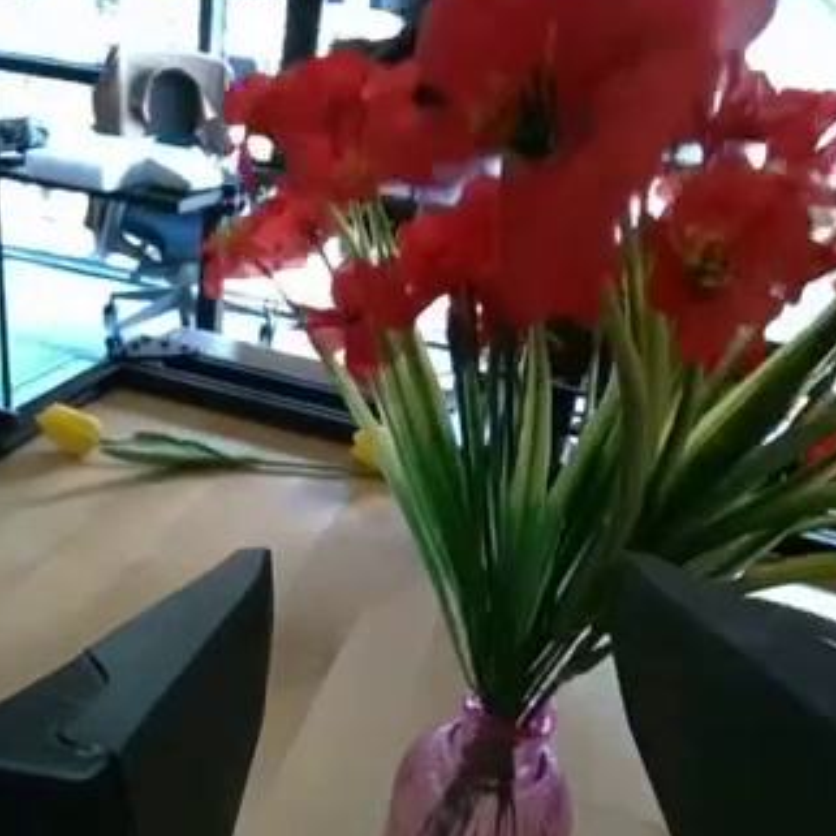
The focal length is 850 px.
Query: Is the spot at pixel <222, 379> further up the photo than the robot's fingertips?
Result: yes
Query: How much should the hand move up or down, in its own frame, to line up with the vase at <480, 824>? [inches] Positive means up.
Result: -5.8
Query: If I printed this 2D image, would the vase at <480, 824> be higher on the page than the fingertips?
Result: no
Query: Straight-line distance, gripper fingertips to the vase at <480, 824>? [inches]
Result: 7.4
